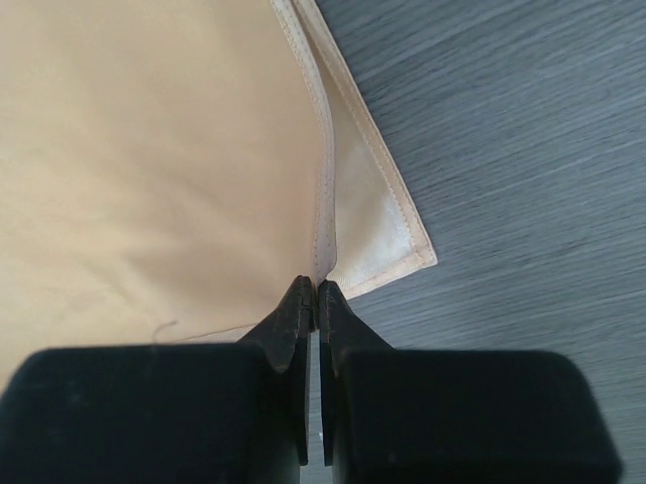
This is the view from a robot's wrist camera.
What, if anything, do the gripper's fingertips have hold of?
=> They are pinching the edge of a pale peach cloth.
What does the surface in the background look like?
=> It is a grey surface with a streaky, wood-like grain.
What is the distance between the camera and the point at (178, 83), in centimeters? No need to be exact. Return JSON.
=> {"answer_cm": 17}
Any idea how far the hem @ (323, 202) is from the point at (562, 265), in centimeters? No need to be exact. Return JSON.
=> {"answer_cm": 11}
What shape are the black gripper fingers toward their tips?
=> They taper from wide bases to narrow tips.
